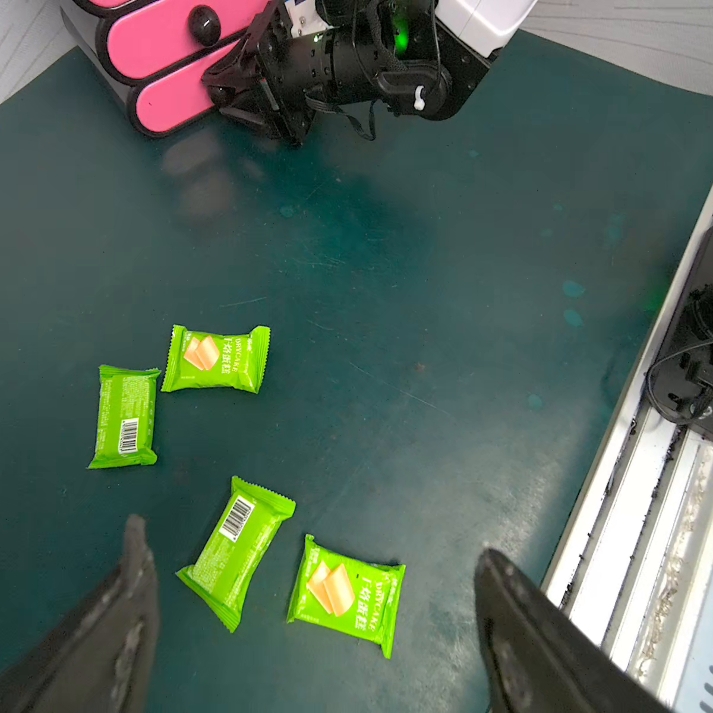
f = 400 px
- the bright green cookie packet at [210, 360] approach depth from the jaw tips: 23 centimetres.
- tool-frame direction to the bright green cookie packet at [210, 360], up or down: Down.
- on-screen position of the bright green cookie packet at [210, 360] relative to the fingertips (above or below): Above.
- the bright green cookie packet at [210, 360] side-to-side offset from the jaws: Left by 9 centimetres.
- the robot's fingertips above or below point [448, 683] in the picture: Above.
